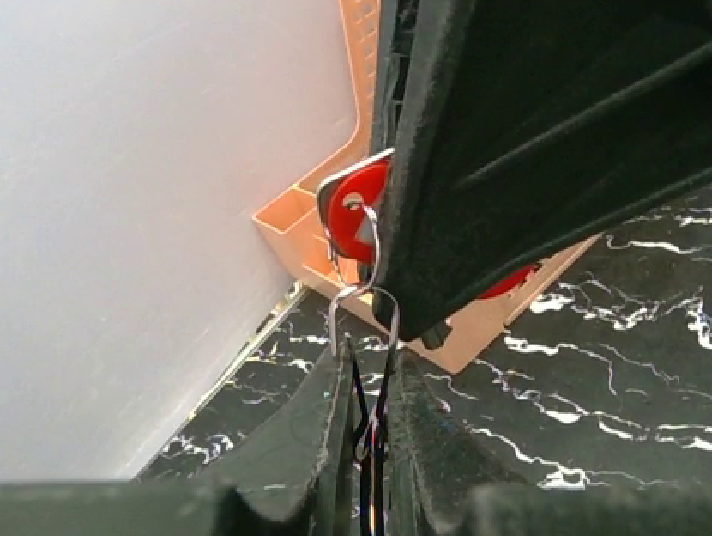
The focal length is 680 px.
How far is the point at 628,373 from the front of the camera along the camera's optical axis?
19.73 inches

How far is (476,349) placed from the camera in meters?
0.585

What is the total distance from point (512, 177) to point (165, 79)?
0.640m

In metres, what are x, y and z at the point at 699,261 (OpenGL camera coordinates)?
(0.290, 0.005, -0.556)

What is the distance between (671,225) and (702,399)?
7.95 inches

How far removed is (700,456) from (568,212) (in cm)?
37.7

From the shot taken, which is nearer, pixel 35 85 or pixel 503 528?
pixel 503 528

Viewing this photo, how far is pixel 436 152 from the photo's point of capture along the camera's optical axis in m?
0.113

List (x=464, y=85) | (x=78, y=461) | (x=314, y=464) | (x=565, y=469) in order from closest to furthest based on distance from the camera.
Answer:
1. (x=314, y=464)
2. (x=464, y=85)
3. (x=565, y=469)
4. (x=78, y=461)

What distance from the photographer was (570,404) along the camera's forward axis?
0.504 metres

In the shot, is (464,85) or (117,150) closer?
(464,85)

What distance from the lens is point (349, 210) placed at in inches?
5.07

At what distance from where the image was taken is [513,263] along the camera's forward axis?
0.131 meters

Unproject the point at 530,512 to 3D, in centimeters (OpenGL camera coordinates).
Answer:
(1.0, -1.4, -3.7)

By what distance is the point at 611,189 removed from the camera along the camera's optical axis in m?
0.123

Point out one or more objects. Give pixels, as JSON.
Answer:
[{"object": "thin keyring", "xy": [397, 322]}]

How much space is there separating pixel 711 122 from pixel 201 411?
0.650 m

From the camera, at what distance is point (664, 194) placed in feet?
0.388
